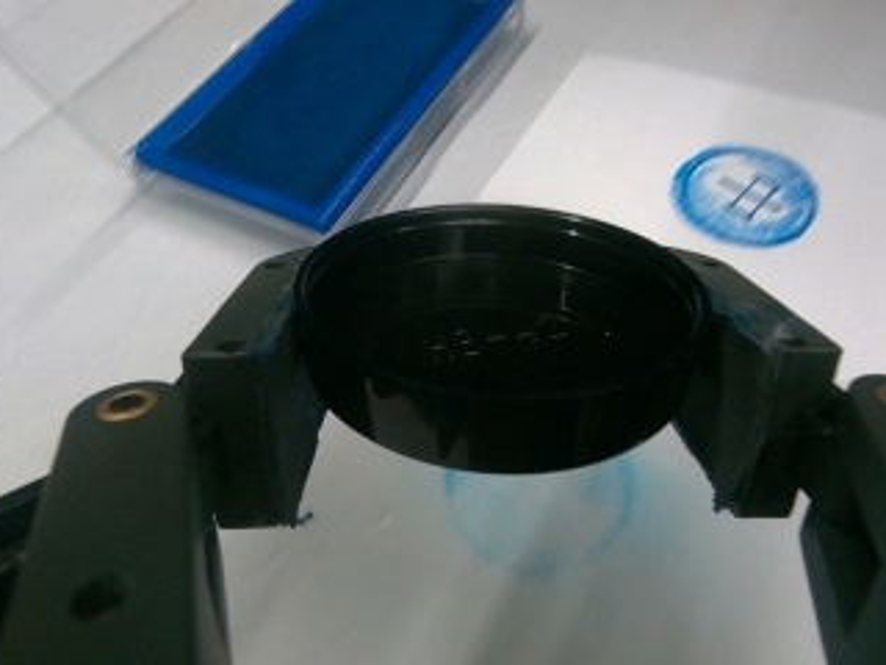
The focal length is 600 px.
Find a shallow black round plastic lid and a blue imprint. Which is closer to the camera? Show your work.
Shallow black round plastic lid: at (502, 320), depth ≈ 9.3 cm
Blue imprint: at (743, 189), depth ≈ 18.9 cm
Depths: 9.3 < 18.9
Answer: shallow black round plastic lid
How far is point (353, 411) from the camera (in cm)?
8.0
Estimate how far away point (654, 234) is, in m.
0.184
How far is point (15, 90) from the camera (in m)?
0.261
